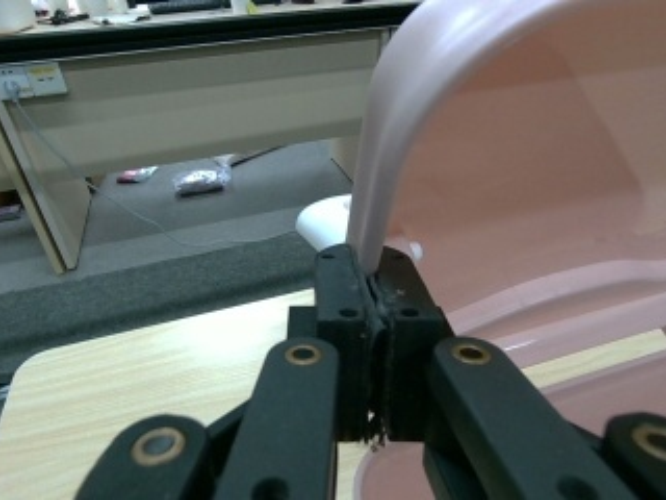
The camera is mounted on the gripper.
Question: Would you say the spot at column 562, row 236 or the spot at column 352, row 373 is farther from the camera?
Answer: spot at column 562, row 236

Question: I'd like to know the distance between the spot at column 277, row 51 and the spot at column 390, row 348. [metres]
Answer: 1.43

Question: Let me know the depth of the lid near column 556, row 157. [metres]
Answer: 0.18

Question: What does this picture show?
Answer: A black two-fingered gripper is at the edge of a raised pink plastic piece above a light wooden table, with a desk and some plastic-wrapped items on the floor behind.

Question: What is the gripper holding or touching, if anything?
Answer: It is gripping the edge of a pink plastic piece that looks like a lid.

Question: Depth reading at the spot at column 390, row 348 in metres?
Answer: 0.08

